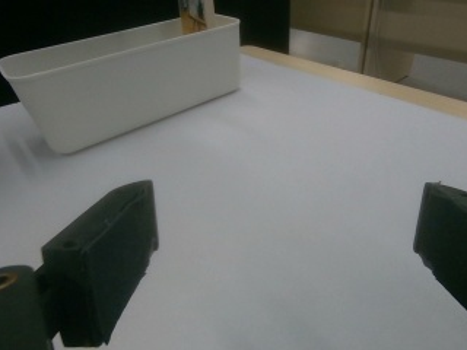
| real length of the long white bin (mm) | 258 |
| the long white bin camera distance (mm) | 343 |
